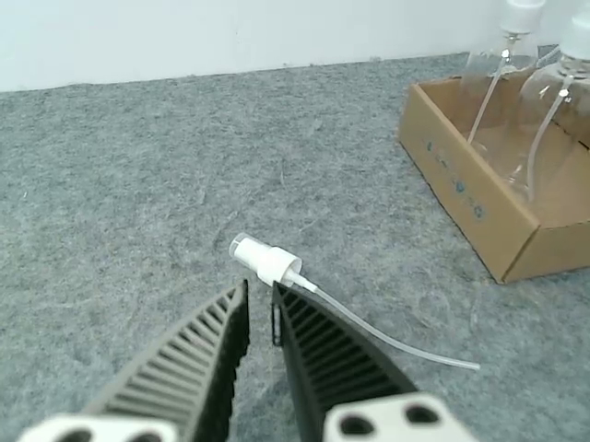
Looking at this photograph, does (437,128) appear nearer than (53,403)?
No

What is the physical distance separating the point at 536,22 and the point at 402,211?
6.24 inches

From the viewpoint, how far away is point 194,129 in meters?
0.40

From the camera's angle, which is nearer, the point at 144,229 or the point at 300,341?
the point at 300,341

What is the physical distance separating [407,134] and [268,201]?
138 millimetres

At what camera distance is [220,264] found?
0.949 ft

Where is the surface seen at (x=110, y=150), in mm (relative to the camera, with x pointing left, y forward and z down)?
(166, 376, -67)

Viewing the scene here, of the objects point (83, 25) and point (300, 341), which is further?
point (83, 25)

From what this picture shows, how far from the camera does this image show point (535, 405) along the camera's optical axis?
21.7cm

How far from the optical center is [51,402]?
22.2 centimetres

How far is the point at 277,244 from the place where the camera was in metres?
0.30

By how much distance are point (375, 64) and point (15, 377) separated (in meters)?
0.44

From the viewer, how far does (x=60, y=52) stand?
18.11 inches

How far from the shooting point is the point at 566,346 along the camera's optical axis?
0.24 meters

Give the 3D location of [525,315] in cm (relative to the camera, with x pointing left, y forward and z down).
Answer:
(-14.2, 25.5, 5.5)

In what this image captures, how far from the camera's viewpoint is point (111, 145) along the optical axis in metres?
0.38

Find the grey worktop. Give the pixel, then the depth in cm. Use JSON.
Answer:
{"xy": [139, 166], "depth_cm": 36.1}

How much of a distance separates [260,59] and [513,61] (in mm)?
293
